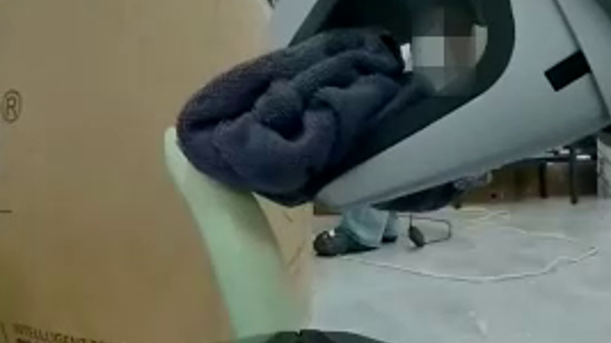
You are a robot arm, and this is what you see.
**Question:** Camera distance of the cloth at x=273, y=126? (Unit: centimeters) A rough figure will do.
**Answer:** The camera is 11 centimeters from the cloth at x=273, y=126.

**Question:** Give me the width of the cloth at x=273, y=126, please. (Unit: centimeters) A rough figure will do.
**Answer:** My estimate is 5 centimeters.

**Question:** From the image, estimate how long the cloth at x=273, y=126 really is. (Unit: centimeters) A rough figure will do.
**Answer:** 8 centimeters end to end.

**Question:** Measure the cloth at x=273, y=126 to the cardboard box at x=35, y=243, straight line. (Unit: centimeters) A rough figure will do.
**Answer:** Estimated: 34 centimeters.

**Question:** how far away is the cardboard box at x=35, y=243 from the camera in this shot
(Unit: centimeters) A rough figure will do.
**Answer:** 30 centimeters, roughly.

